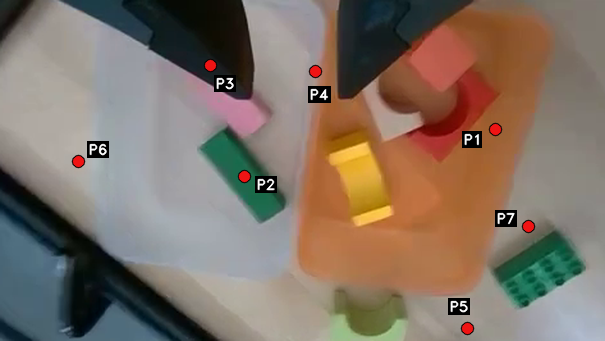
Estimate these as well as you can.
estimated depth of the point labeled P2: 322 millimetres
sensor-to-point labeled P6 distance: 345 millimetres
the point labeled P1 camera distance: 283 millimetres
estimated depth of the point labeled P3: 83 millimetres
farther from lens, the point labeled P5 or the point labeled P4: The point labeled P5
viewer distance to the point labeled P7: 337 millimetres
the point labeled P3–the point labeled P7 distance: 334 millimetres
